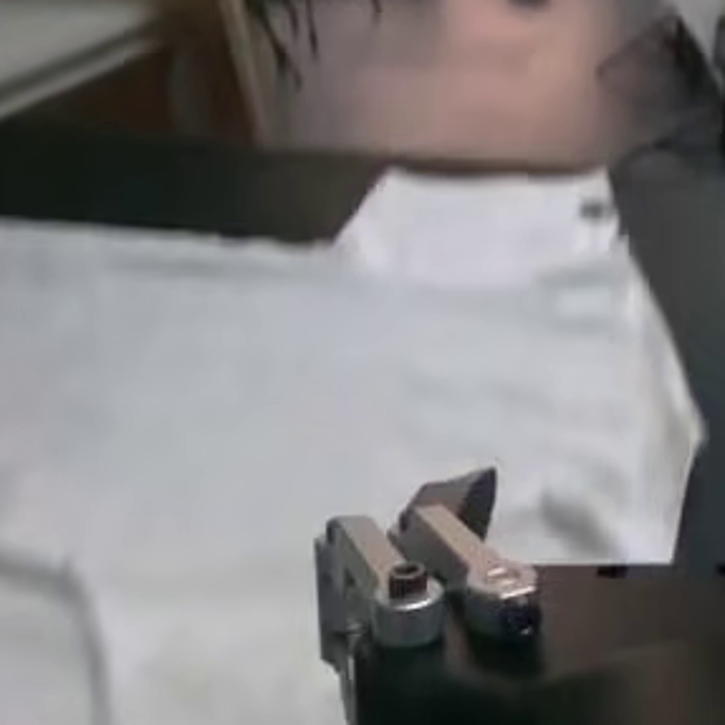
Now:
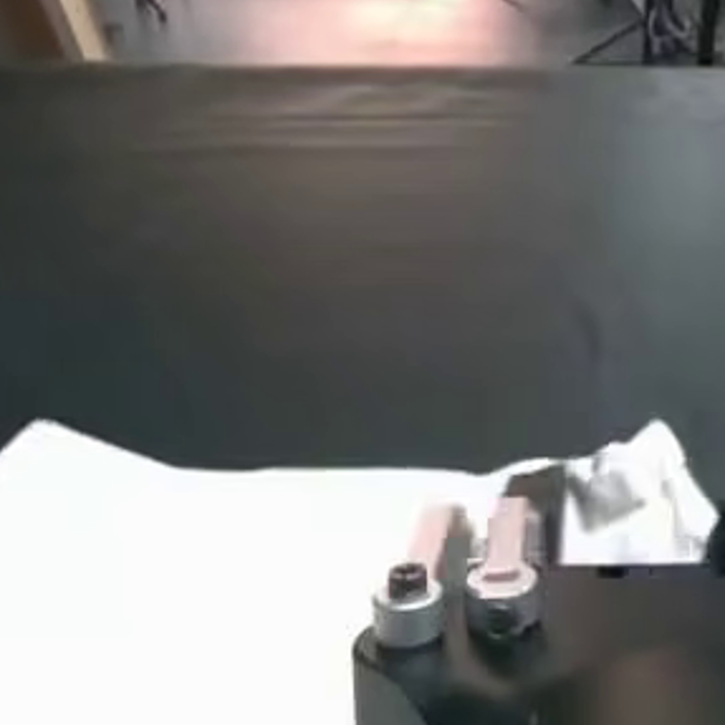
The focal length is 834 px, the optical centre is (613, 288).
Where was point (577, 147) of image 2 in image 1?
[636, 234]
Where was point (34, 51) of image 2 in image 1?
[221, 120]
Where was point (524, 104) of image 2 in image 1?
[603, 201]
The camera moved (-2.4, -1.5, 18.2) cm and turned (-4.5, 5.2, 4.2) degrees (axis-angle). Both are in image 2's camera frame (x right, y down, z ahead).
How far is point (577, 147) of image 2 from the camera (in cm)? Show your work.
Same point in image 1: (636, 234)
Lens distortion: small
With the camera's turn undone = (636, 234) rotated by (4.5, -5.2, -4.2) degrees = (554, 169)
Shift in x = 554 - 577 = -23 px
Pixels from centre = 554 - 613 = -59 px
Depth = (focal length * move right - pixels from centre * move ahead) / shift = (834 * (-2.4) - (-59) * 18.2) / (-23) = (-2001.6 - (-1073.8)) / (-23) = -927.8 / (-23) = 40.3 cm
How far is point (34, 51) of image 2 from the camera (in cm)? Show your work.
Same point in image 1: (221, 120)
Lens distortion: too large to triangulate
Estimated depth ≈ 103.8 cm
